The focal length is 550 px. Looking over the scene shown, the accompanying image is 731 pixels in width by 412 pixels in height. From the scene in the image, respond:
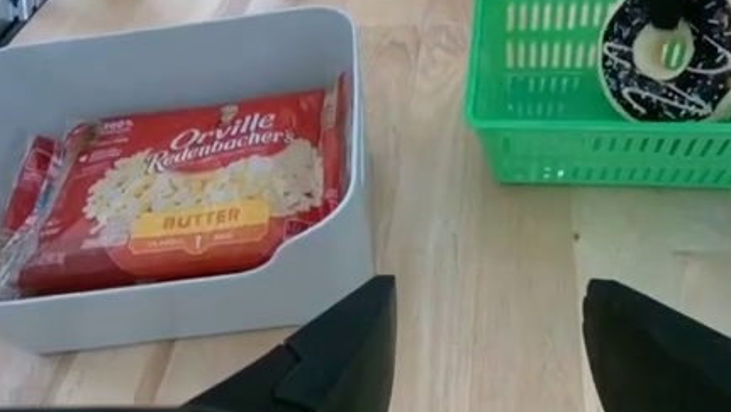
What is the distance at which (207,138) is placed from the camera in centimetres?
28.3

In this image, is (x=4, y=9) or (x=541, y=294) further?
(x=4, y=9)

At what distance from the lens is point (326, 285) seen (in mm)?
231

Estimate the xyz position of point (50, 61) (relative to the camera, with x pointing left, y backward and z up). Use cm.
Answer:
(16.1, -30.3, 7.4)

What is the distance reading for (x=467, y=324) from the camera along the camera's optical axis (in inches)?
9.66

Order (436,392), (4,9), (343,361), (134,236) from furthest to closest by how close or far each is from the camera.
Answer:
(4,9)
(134,236)
(436,392)
(343,361)

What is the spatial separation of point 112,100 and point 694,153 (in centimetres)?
30.0

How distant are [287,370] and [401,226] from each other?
0.719 feet

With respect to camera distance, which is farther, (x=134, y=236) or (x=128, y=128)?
(x=128, y=128)

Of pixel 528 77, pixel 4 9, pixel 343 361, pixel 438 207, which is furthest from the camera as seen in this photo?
pixel 4 9

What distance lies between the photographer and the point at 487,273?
0.259 metres

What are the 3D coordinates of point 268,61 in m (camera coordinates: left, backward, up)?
(0.049, -0.295, 0.075)

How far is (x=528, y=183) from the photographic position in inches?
11.03

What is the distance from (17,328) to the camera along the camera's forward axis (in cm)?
25.1

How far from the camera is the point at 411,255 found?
27.4 cm

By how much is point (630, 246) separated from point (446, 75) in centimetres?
16.2

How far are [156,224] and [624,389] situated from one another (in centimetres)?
21.7

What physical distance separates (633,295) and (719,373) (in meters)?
0.029

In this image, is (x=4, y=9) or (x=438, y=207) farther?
(x=4, y=9)

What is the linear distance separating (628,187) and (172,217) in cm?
22.3

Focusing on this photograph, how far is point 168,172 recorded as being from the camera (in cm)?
27.2

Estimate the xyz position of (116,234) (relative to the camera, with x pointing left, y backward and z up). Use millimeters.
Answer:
(108, -255, -13)

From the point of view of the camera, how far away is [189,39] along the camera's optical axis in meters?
0.290
